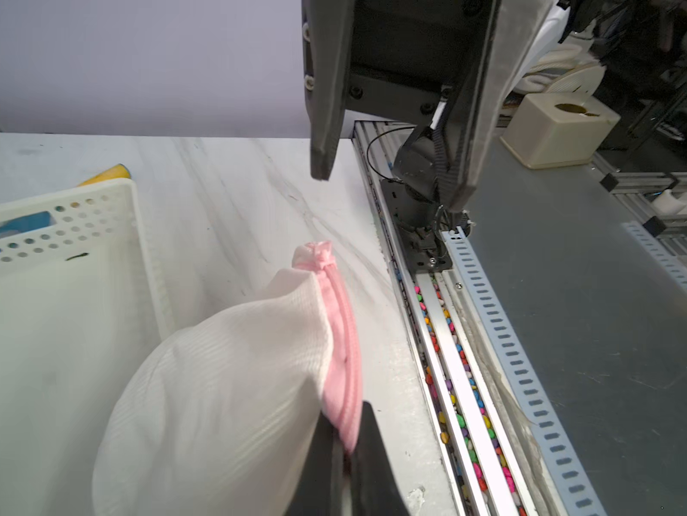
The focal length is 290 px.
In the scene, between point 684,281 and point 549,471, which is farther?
point 684,281

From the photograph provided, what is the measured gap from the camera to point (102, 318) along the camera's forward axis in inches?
13.65

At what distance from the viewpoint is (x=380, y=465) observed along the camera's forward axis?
6.8cm

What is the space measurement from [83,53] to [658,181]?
3.861 ft

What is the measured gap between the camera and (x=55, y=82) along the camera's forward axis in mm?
529

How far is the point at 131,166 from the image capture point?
0.508 metres

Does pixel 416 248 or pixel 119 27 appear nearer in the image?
pixel 416 248

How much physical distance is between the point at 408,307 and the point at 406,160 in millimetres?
191

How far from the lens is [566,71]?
63.8 centimetres

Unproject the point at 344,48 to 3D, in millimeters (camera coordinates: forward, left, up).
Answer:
(101, 0, 69)

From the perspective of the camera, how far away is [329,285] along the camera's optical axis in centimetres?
11.1

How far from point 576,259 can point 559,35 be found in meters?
0.322

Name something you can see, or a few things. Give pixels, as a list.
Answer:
- bag (221,392)

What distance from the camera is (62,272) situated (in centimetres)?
37.4

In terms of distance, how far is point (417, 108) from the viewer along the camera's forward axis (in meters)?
0.155

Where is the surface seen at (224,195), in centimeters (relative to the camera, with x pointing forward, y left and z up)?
(48.9, 19.8, 9.7)

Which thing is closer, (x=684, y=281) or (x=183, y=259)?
(x=183, y=259)

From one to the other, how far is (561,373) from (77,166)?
78.6 cm
